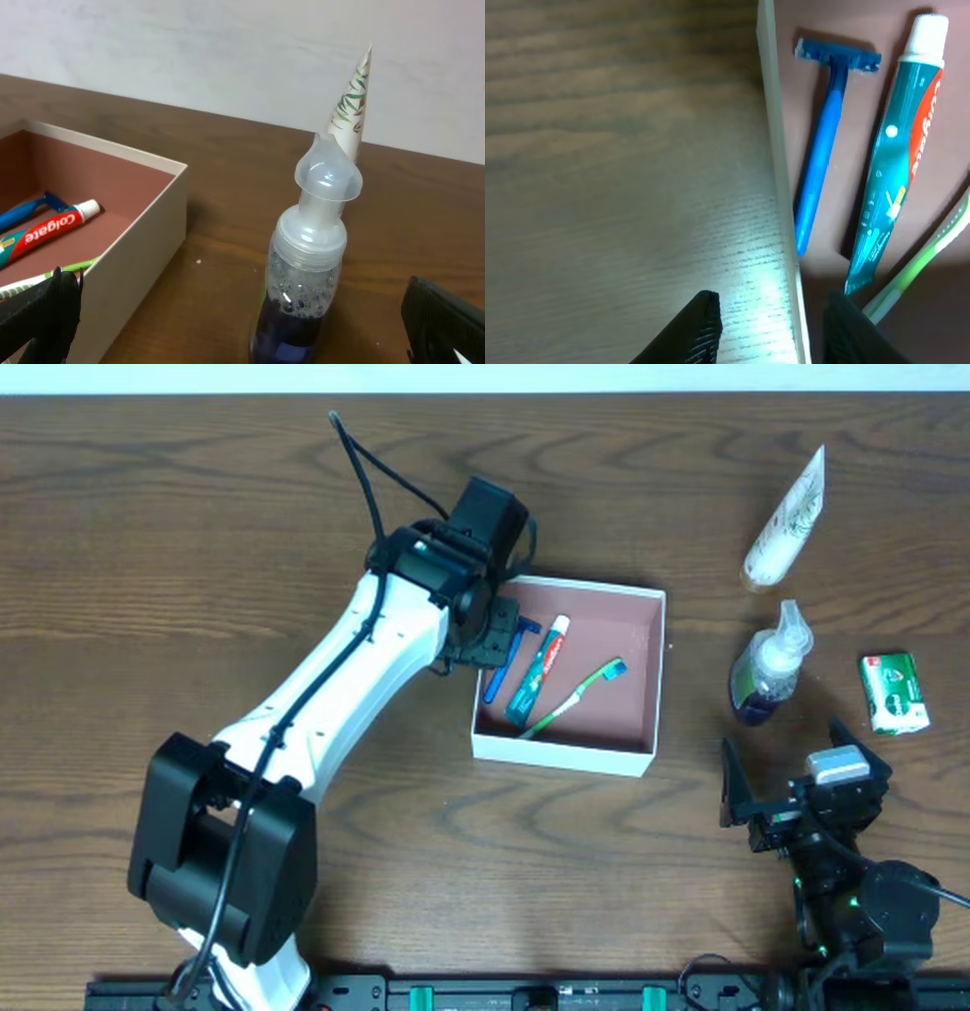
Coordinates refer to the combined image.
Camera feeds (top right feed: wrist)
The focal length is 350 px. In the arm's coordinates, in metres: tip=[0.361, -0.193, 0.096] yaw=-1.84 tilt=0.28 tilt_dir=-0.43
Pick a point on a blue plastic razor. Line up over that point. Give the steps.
Blue plastic razor: pixel (818, 161)
Spot straight below the gripper: (753, 209)
Gap right in the picture: about 0.034 m
Gap up in the picture: about 0.029 m
Picture right, in the arm's axes = (cos(yaw), sin(yaw)) = (cos(-1.84), sin(-1.84)) = (-0.266, -0.964)
Picture up, in the arm's axes = (-sin(yaw), cos(yaw)) = (0.964, -0.266)
Move = gap right * picture right + gap up * picture up = 0.034 * (-0.266, -0.964) + 0.029 * (0.964, -0.266) = (0.019, -0.040) m
Goal = tip + move = (0.361, -0.193) + (0.019, -0.040) = (0.380, -0.233) m
Distance to move = sqrt(0.019^2 + (-0.040)^2) = 0.044 m
Already lined up (within 0.02 m)? 0.044 >= 0.02, so no
